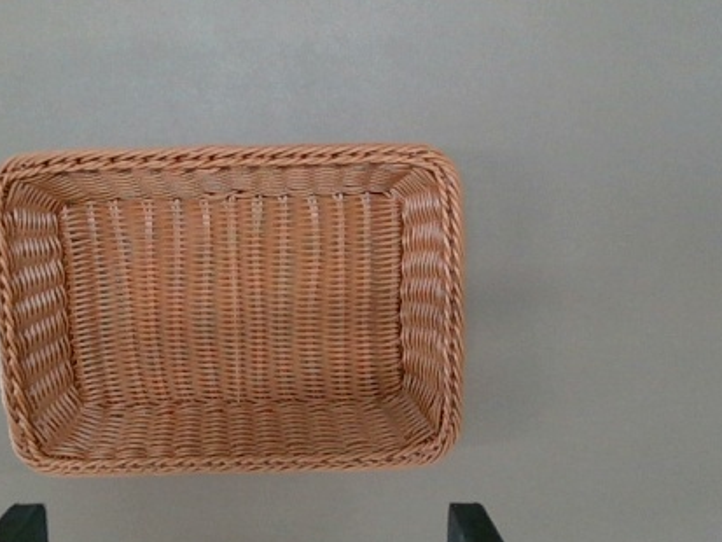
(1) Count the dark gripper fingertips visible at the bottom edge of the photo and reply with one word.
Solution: Two
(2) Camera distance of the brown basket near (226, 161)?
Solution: 47.0 cm.
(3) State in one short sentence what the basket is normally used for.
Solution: It is used for holding or carrying items.
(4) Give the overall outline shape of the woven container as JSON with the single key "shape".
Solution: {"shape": "rounded rectangle"}
